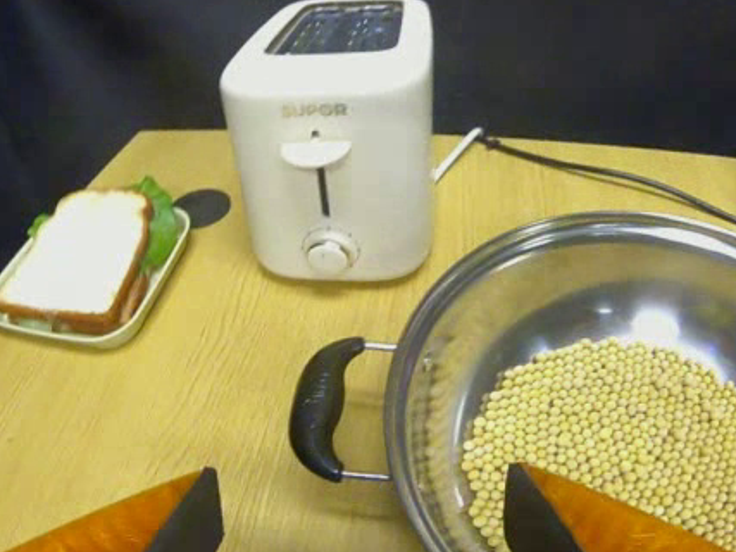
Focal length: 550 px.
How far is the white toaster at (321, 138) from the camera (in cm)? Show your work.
True size ≈ 10.7 cm
Edge pixels: (231, 138), (430, 138)
Size in pixels = 430 − 231 = 199 px
Distance from the camera = focal length × true size ÷ size in pixels = 550 × 10.7 ÷ 199 = 29.6 cm
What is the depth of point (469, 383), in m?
0.264
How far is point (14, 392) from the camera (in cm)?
28.4
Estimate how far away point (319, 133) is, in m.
0.277
